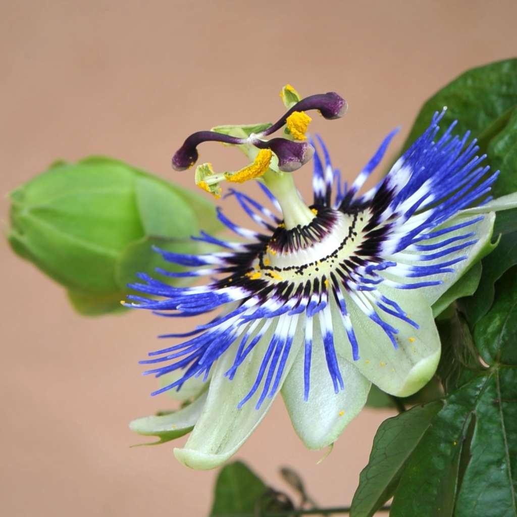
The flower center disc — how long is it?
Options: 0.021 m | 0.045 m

0.021 m

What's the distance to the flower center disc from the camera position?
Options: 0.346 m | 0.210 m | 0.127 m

0.210 m

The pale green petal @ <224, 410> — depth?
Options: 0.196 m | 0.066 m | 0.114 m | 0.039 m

0.196 m

